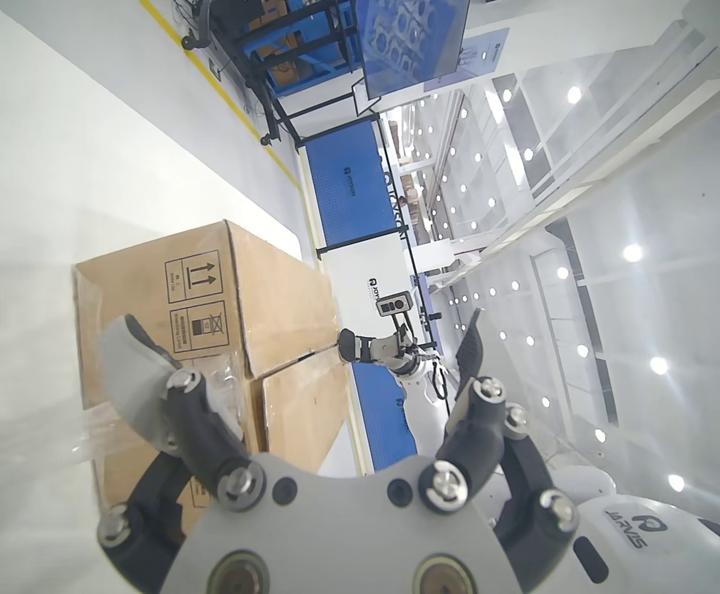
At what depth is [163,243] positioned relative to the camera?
206 mm

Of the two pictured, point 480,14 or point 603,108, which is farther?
point 603,108

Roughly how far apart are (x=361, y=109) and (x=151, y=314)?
3.437 meters

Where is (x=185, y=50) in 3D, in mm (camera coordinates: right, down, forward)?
(-974, -1543, 1530)

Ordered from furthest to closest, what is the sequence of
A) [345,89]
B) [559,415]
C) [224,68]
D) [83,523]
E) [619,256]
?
1. [559,415]
2. [619,256]
3. [345,89]
4. [224,68]
5. [83,523]

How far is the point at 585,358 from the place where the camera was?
4653 millimetres

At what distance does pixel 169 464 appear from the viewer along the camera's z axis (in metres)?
0.078

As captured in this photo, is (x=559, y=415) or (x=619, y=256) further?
(x=559, y=415)

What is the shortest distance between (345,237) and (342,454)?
2.439 metres

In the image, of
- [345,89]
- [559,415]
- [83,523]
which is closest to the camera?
[83,523]

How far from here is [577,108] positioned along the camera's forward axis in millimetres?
3470

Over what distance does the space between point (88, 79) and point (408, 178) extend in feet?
20.005

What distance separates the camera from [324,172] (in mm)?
3495

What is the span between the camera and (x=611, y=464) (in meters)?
4.212

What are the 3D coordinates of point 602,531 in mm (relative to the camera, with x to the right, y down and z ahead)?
(304, 271, 279)

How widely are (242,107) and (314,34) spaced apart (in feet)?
2.605

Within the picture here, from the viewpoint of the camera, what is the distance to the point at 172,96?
52.78 inches

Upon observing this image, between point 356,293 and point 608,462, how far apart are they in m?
5.375

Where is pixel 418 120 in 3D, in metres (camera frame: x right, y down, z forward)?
(1.353, -3.333, 4.833)

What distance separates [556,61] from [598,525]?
14.087 feet

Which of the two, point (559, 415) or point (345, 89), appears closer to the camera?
point (345, 89)

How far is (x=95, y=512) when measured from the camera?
20.2 centimetres

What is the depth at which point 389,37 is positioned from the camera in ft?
6.269
